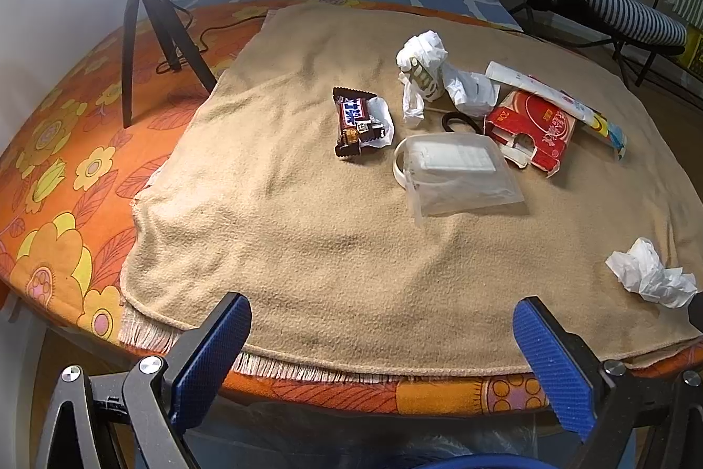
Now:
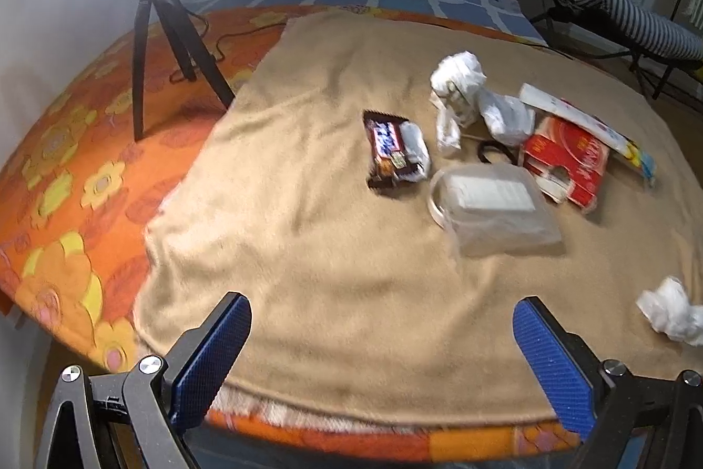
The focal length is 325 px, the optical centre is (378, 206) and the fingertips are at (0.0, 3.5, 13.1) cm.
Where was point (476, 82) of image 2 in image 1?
[438, 57]
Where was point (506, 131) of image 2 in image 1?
[468, 102]
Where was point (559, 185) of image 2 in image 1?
[523, 152]
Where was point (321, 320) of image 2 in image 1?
[291, 274]
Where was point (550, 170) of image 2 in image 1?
[514, 138]
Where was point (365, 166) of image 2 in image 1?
[334, 137]
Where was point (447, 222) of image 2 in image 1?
[408, 183]
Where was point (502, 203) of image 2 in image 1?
[463, 166]
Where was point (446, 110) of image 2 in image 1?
[411, 85]
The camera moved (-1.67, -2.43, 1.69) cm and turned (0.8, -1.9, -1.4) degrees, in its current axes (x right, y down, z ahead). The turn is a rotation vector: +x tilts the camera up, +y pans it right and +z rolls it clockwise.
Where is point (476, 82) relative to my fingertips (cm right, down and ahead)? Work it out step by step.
Match in image 1: (438, 57)
Lens distortion: too large to triangulate
Depth ≈ 25.2 cm
Right of the camera ≈ 8.3 cm
Down from the camera ≈ -10.4 cm
Offset = (right, down, depth) - fingertips = (8.3, -10.4, 25.2) - (0.0, 3.5, 13.1) = (8.3, -13.9, 12.1) cm
Between the fingers? no
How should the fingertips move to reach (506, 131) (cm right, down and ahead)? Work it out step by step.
Match in image 1: (468, 102)
Lens distortion: too large to triangulate
Depth ≈ 26.1 cm
Right of the camera ≈ 11.1 cm
Down from the camera ≈ -6.5 cm
Offset = (right, down, depth) - fingertips = (11.1, -6.5, 26.1) - (0.0, 3.5, 13.1) = (11.1, -10.0, 13.0) cm
Between the fingers? no
